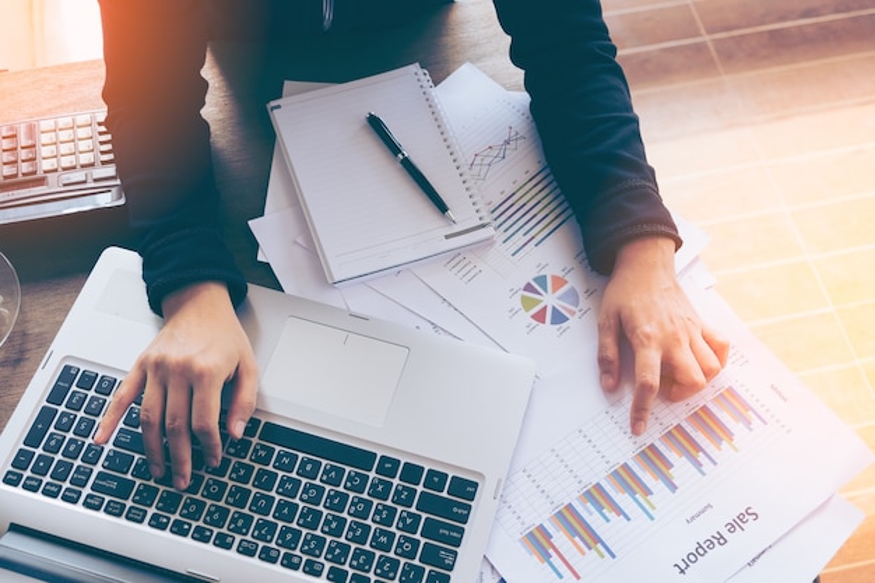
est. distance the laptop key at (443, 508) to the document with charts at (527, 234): 25.9cm
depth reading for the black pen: 105.3cm
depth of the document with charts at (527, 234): 106.2cm
